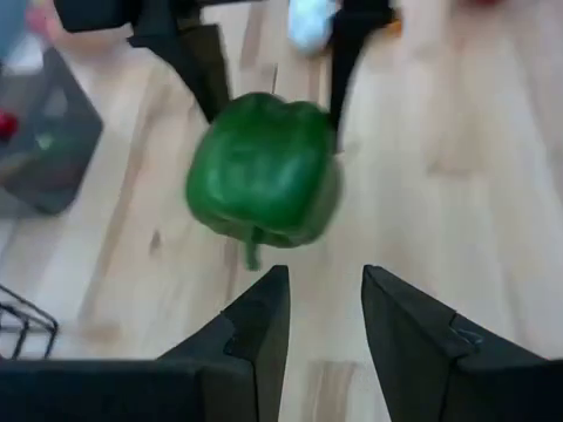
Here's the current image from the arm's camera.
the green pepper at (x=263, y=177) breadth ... 7.6 centimetres
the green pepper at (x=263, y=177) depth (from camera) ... 16.9 centimetres
